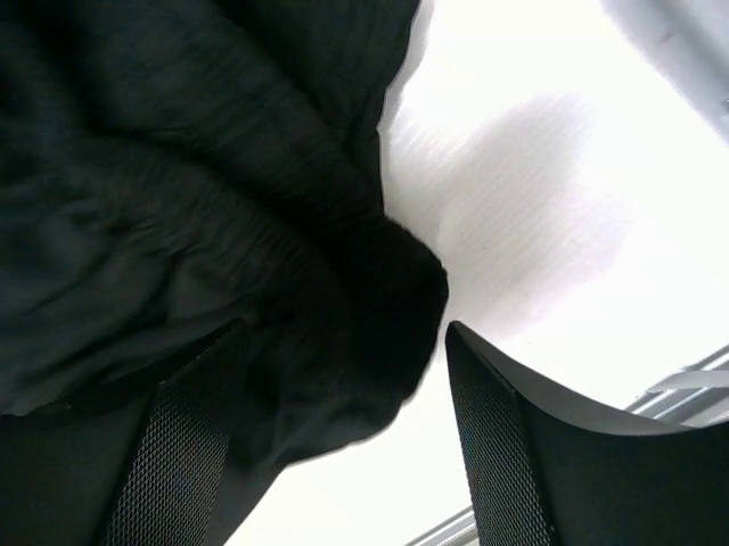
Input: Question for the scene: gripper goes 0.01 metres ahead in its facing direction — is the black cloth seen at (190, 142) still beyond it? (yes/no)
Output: yes
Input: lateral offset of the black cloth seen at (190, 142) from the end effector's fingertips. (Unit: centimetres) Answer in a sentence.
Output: The horizontal offset in the image from the tool tip to the black cloth seen at (190, 142) is 4.5 centimetres left.
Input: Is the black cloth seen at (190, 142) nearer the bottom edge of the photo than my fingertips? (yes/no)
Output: No.
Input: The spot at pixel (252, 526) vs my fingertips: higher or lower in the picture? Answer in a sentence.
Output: In the picture, the spot at pixel (252, 526) appears lower than the fingertips.
